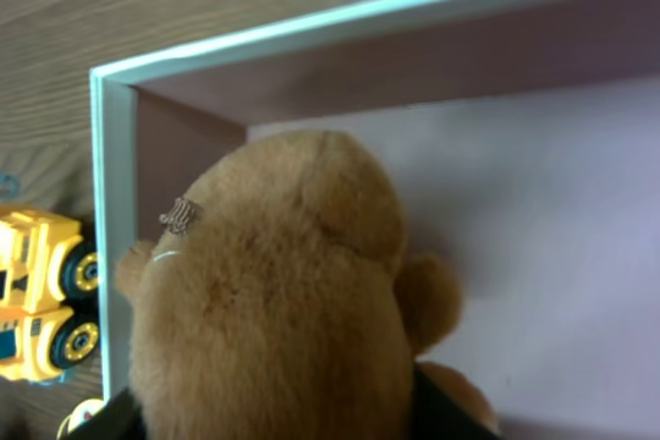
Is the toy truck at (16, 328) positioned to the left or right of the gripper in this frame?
left
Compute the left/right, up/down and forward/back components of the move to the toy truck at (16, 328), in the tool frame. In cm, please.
left: 13.5 cm, down: 6.3 cm and forward: 8.6 cm
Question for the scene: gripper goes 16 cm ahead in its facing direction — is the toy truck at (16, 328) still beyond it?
no
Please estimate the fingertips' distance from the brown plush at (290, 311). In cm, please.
3.5 cm
